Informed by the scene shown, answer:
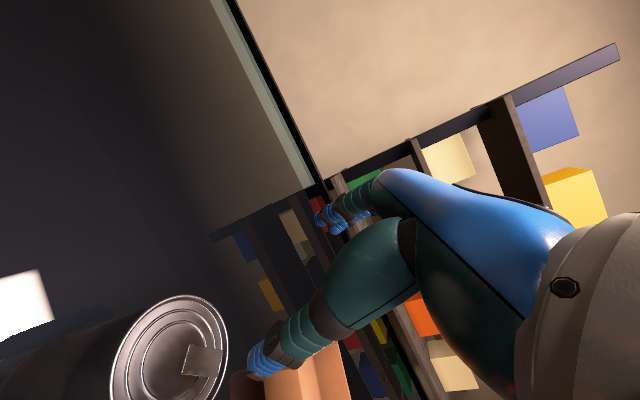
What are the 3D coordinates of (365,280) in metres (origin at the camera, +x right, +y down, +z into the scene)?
(0.016, 0.028, 0.083)

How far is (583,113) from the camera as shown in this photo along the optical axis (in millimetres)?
1594

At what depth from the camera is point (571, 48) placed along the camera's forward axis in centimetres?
153.2

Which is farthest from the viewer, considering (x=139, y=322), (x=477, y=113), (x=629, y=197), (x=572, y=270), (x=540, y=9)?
(x=629, y=197)

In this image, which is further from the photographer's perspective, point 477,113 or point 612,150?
point 612,150

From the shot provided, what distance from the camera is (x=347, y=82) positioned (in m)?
1.94

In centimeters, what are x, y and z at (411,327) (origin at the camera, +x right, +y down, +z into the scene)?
(59.0, 82.2, 152.0)

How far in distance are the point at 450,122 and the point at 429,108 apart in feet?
2.25

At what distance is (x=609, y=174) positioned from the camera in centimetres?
163.6

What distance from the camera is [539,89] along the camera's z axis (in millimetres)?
1108

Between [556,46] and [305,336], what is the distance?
2381 millimetres

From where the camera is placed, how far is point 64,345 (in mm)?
142

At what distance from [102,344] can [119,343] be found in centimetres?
1.9

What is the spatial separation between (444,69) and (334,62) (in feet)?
2.75

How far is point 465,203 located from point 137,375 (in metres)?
0.16

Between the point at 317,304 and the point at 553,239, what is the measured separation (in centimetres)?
7.8

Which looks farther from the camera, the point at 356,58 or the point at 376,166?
the point at 356,58

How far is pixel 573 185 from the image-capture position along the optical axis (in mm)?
1171

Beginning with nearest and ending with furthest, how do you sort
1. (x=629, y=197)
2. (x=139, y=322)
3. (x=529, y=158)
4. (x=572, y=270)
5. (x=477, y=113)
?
(x=572, y=270) < (x=139, y=322) < (x=529, y=158) < (x=477, y=113) < (x=629, y=197)

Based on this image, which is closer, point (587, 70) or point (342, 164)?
point (587, 70)

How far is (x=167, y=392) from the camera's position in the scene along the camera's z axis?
0.385 feet

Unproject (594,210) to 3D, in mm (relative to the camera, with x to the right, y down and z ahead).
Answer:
(1366, 52, 1173)

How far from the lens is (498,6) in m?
1.58
